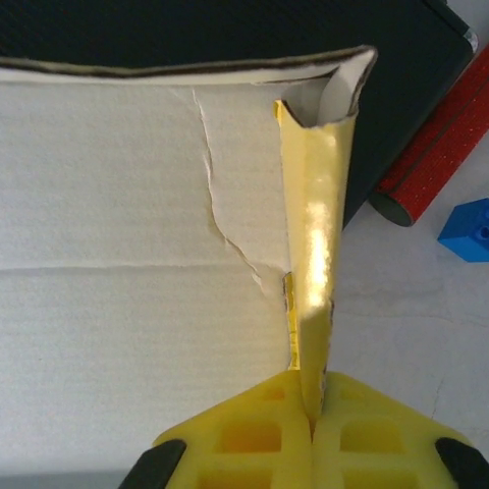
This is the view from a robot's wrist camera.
Q1. For the next grasp on the blue brick at column 481, row 231, shift left or shift right?
A1. right

Q2. Measure how far the red glittery tube at column 466, row 112 is from the gripper's fingertips. Give it in millimetres. Leave out the unit.
A2. 240

Q3. Relative to the gripper, is the black case at column 236, row 31 on the left?
A3. yes

